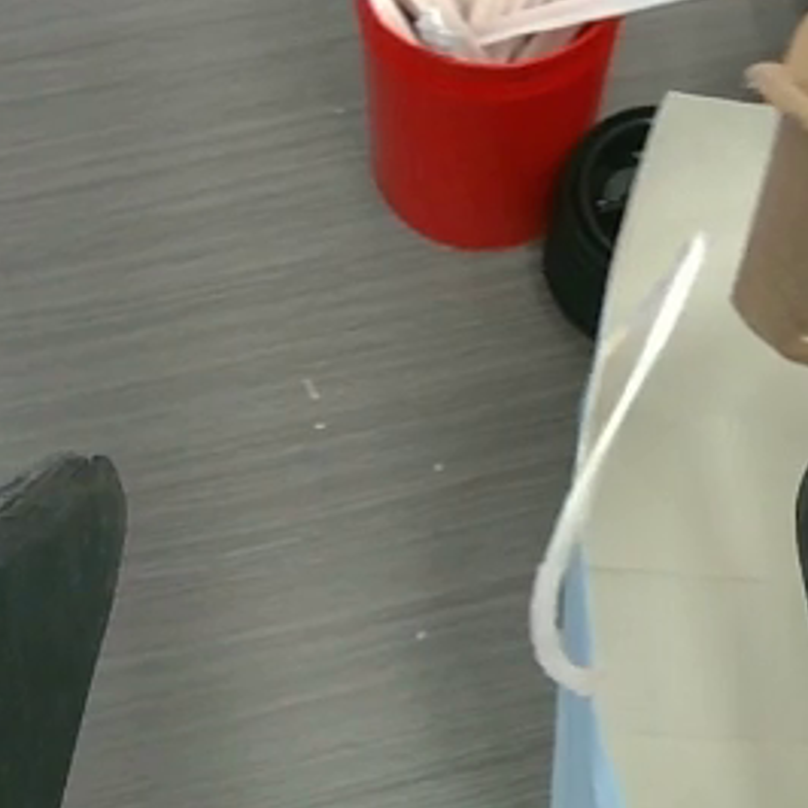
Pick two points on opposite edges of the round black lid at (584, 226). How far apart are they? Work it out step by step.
Actual size ≈ 8.9 cm
Edges: (561, 312), (615, 112)
Size in pixels = √((615 − 561)² + (312 − 112)²) = 207 px
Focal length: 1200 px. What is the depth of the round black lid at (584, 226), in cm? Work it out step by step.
Distance = focal length × actual size / size in pixels = 1200 × 8.9 / 207 = 51.6 cm
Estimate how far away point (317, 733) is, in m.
0.48
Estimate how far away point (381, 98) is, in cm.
48.5
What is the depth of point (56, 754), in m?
0.13
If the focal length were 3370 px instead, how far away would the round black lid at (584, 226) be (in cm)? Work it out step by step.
Distance = focal length × actual size / size in pixels = 3370 × 8.9 / 207 = 144.9 cm
